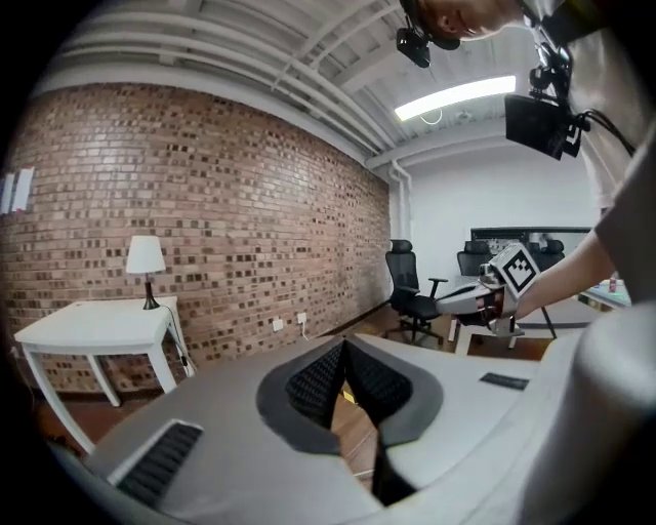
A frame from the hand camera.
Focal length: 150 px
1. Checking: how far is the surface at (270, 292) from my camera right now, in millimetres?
It's about 1189mm away.
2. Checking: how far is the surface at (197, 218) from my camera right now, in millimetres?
It's about 792mm away.
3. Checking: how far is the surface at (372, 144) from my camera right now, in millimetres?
It's about 1911mm away.
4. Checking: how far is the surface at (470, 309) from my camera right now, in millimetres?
It's about 196mm away.
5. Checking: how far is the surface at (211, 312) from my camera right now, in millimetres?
It's about 862mm away.
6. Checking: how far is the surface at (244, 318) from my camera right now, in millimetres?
It's about 1028mm away.
